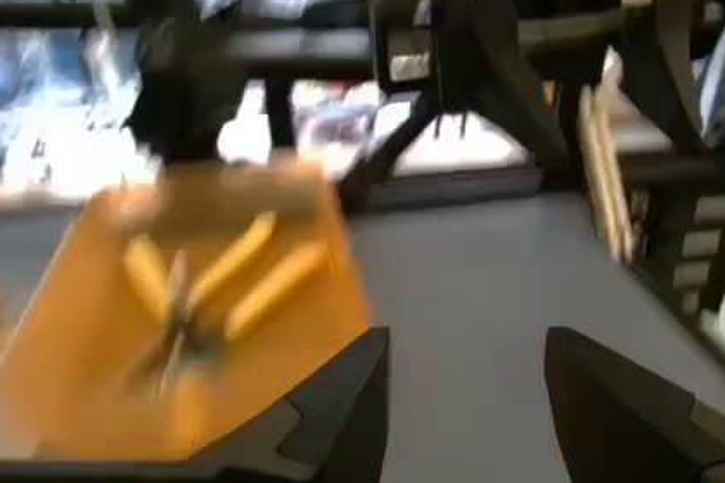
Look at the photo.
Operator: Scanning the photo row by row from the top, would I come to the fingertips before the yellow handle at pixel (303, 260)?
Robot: no
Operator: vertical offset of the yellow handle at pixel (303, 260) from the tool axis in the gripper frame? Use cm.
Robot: down by 10.3 centimeters
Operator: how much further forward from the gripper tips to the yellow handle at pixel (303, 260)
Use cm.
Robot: approximately 31.8 centimeters
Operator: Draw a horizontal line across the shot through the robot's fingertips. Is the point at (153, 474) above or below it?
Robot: below
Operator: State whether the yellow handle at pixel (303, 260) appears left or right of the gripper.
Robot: left
